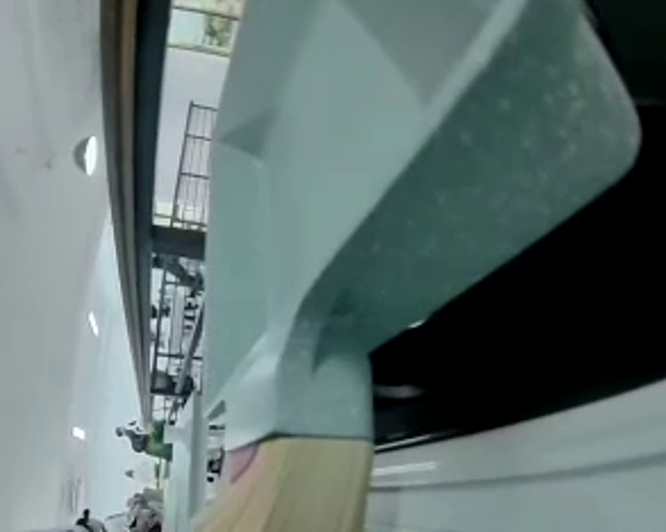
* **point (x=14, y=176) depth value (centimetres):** 393.8
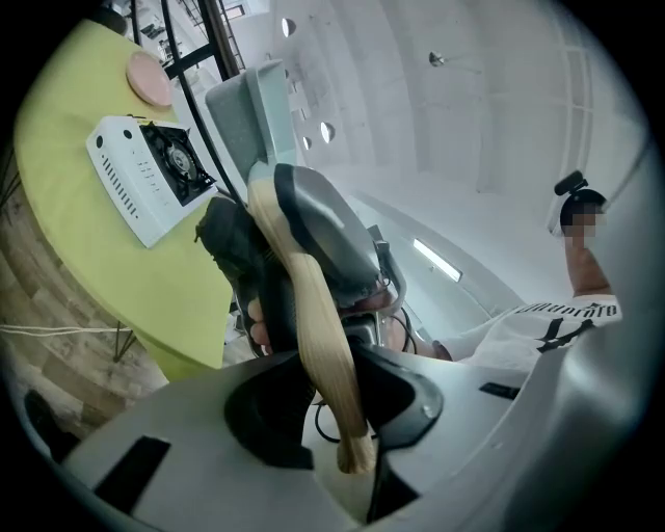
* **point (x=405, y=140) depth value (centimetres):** 273.1
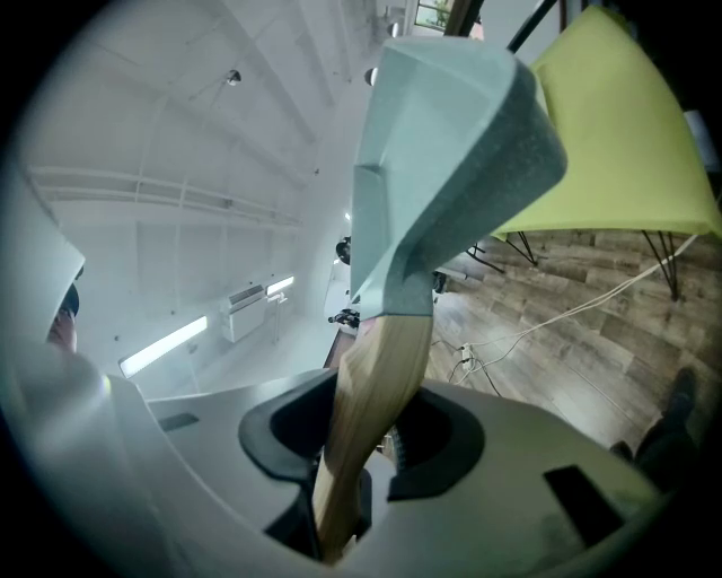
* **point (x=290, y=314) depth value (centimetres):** 580.3
